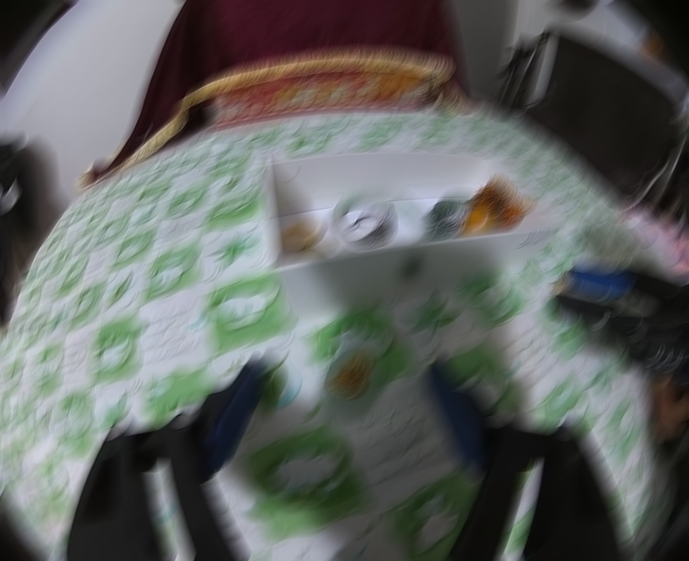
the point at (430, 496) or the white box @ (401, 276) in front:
the point at (430, 496)
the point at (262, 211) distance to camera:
0.184 m
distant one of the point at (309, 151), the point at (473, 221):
the point at (309, 151)
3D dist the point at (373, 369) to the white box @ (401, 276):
0.047 m
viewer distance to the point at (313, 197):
0.183 m
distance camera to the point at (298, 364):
0.122 m
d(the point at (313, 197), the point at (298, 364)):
0.120 m
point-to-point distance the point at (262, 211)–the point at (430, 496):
0.203 m
